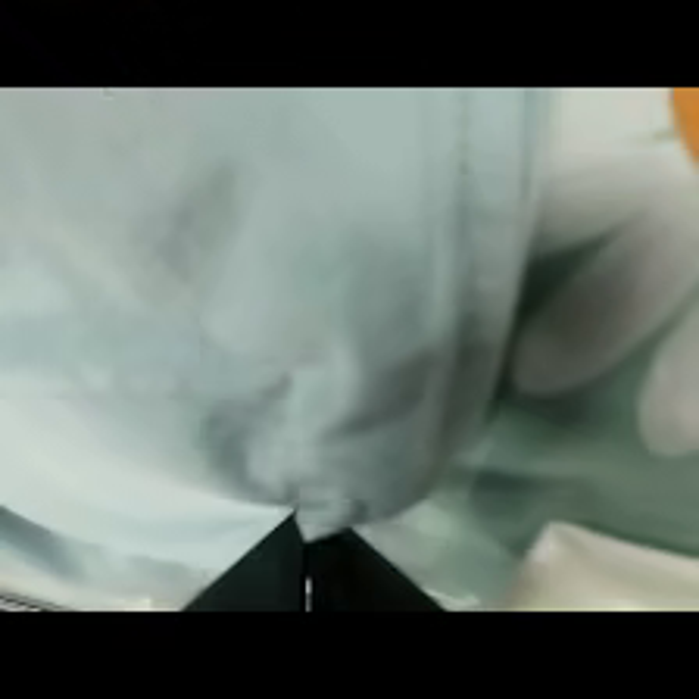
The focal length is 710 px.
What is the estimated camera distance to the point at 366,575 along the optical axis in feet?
0.481

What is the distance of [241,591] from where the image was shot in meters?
0.138
